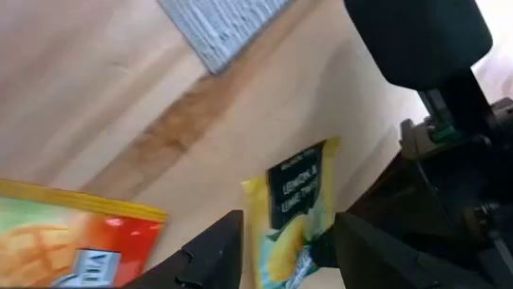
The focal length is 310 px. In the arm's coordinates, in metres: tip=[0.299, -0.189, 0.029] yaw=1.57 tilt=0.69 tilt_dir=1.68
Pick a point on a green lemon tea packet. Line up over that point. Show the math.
Green lemon tea packet: pixel (295, 221)
Where the gripper would land: (262, 211)
Offset right in the image ≈ 0.018 m
Offset up in the image ≈ -0.009 m
Image right, in the arm's axes = (cos(yaw), sin(yaw)) = (cos(1.57), sin(1.57)) = (0.001, 1.000)
Image up, in the arm's axes = (-sin(yaw), cos(yaw)) = (-1.000, 0.001)
Move = offset right * image right + offset up * image up = 0.018 * (0.001, 1.000) + (-0.009) * (-1.000, 0.001) = (0.009, 0.018) m
New position = tip + move = (0.299, -0.189) + (0.009, 0.018) = (0.308, -0.171) m
Distance to move = sqrt(0.009^2 + 0.018^2) = 0.02012 m
Lined up before the move (within 0.02 m)? 0.02012 >= 0.02, so no
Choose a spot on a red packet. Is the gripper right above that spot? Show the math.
Red packet: pixel (47, 241)
Where the gripper would land: (262, 211)
Offset right in the image ≈ -0.070 m
Offset up in the image ≈ 0.009 m, ignoring height (the point only appears below the landing spot because of the viewpoint)
Image right, in the arm's axes = (cos(yaw), sin(yaw)) = (cos(1.57), sin(1.57)) = (0.001, 1.000)
Image up, in the arm's axes = (-sin(yaw), cos(yaw)) = (-1.000, 0.001)
Move = offset right * image right + offset up * image up = -0.070 * (0.001, 1.000) + 0.009 * (-1.000, 0.001) = (-0.009, -0.070) m
New position = tip + move = (0.299, -0.189) + (-0.009, -0.070) = (0.290, -0.259) m
Distance to move = sqrt((-0.009)^2 + (-0.070)^2) = 0.071 m
Lined up (within 0.02 m)? 0.071 >= 0.02, so no
